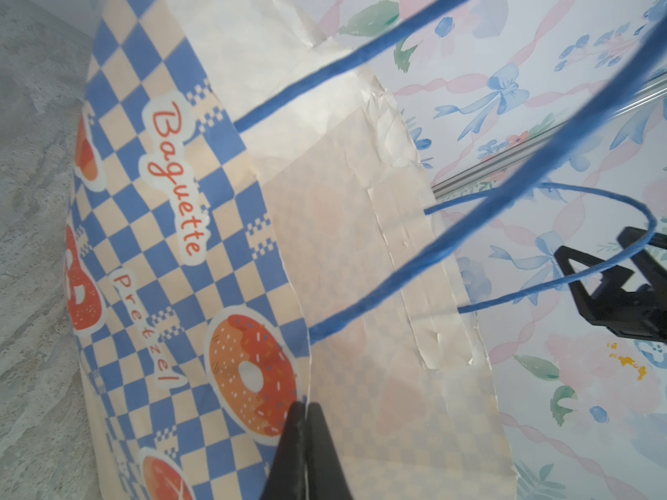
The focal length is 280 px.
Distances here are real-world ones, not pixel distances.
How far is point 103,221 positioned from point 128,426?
0.131 m

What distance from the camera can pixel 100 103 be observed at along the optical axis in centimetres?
10.2

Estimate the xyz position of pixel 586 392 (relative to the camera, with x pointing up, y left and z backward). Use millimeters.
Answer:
(-313, -587, -701)

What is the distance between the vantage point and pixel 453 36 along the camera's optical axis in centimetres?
48.6

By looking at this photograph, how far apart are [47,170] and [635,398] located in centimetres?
107.6

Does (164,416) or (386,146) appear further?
(386,146)

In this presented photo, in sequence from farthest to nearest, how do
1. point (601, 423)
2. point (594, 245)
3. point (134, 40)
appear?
point (594, 245)
point (601, 423)
point (134, 40)

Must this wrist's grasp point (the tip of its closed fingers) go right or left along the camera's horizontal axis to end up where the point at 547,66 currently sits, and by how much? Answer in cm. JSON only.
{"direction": "right", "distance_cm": 43.1}

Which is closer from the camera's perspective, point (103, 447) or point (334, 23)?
point (103, 447)

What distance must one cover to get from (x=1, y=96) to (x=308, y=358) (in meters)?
0.377

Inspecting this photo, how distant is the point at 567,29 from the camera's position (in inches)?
21.09

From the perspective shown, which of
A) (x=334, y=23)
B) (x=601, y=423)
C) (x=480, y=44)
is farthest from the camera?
(x=601, y=423)

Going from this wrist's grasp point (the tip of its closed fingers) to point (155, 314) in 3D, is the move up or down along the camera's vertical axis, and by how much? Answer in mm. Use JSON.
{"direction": "up", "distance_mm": 22}

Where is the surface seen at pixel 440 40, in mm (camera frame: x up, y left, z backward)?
(325, -175, -487)

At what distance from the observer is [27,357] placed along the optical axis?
0.660ft

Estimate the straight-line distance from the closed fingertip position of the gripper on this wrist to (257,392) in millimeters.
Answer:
27

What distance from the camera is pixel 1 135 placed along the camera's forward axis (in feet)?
0.755

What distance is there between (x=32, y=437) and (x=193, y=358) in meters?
0.198

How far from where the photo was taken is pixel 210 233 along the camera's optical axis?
104mm

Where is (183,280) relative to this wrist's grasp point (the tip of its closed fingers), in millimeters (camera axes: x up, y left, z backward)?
(39, 58, -22)

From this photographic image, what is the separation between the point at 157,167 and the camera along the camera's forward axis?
10.5 cm

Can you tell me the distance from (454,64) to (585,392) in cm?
74.7

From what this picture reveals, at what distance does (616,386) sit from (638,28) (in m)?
0.678

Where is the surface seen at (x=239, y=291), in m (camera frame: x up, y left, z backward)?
(-0.015, 0.036, -0.104)

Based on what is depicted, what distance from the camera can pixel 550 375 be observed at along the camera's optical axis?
0.745 m

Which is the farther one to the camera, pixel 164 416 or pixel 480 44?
pixel 480 44

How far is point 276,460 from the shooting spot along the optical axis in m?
0.067
